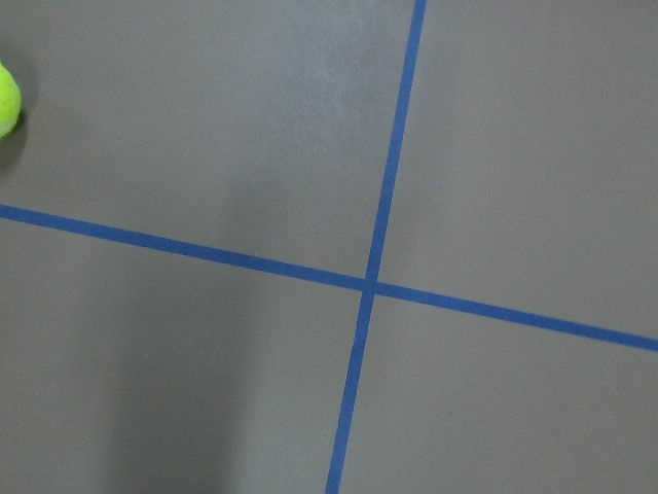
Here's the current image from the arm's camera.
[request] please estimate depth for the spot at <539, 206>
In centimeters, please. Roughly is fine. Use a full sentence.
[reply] Relative to the camera, the spot at <539, 206> sits at a depth of 40 centimeters.
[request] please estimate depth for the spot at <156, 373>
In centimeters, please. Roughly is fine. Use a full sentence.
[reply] Relative to the camera, the spot at <156, 373> sits at a depth of 36 centimeters.
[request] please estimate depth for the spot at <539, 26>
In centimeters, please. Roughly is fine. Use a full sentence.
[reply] Relative to the camera, the spot at <539, 26> sits at a depth of 42 centimeters.
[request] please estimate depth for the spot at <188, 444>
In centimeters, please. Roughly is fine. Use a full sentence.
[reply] Relative to the camera, the spot at <188, 444> sits at a depth of 35 centimeters.
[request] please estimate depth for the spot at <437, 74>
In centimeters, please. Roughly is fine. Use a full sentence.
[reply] Relative to the camera, the spot at <437, 74> sits at a depth of 41 centimeters.
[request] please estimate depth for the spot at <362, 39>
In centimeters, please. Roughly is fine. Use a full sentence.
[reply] Relative to the camera, the spot at <362, 39> sits at a depth of 40 centimeters.
